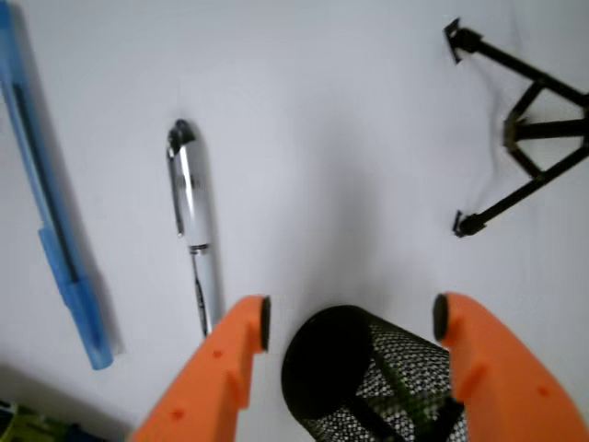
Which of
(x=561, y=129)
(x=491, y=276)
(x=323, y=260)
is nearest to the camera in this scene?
(x=323, y=260)

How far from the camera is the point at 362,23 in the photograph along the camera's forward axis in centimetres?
21.1

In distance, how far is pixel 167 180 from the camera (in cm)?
15.1

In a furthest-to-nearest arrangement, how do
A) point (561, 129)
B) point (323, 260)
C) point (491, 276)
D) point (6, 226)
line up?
1. point (491, 276)
2. point (561, 129)
3. point (323, 260)
4. point (6, 226)

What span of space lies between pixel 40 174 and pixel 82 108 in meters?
0.03

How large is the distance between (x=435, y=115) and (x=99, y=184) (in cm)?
25.0

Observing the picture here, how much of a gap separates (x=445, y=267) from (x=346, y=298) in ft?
0.42

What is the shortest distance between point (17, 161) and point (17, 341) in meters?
0.07

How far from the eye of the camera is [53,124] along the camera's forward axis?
0.12 m

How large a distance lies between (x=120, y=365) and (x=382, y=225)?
0.19 m

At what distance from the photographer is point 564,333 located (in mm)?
435

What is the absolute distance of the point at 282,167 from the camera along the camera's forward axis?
18.6cm

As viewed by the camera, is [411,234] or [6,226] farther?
[411,234]

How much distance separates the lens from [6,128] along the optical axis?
117 mm

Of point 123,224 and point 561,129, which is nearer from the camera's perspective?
point 123,224

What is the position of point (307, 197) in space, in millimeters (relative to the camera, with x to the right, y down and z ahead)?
(2, -19, 199)

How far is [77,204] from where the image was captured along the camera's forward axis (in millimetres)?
132

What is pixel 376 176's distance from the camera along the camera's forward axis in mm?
234

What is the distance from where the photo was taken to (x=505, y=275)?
0.37m

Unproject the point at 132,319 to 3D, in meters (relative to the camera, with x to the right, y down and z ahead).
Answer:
(-0.081, 0.044, 0.148)

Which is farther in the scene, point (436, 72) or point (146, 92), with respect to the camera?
point (436, 72)

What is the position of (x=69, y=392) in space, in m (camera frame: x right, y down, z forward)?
(-0.103, 0.073, 0.137)

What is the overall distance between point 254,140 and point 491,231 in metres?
0.29
